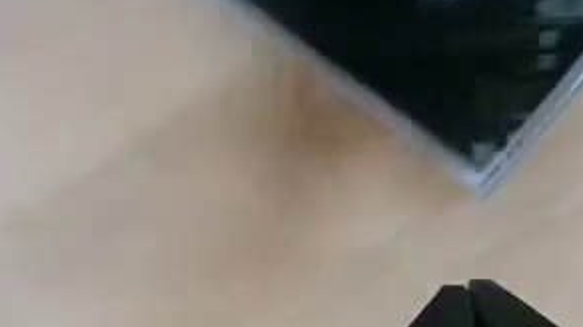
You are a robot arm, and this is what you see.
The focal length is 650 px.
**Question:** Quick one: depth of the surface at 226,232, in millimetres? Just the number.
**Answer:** 145

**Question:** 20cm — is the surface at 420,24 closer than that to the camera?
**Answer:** Yep

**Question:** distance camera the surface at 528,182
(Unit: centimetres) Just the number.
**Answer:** 14.0

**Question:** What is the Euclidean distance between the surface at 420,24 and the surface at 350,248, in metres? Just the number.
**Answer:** 0.051

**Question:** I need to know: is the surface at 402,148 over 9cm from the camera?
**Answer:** Yep

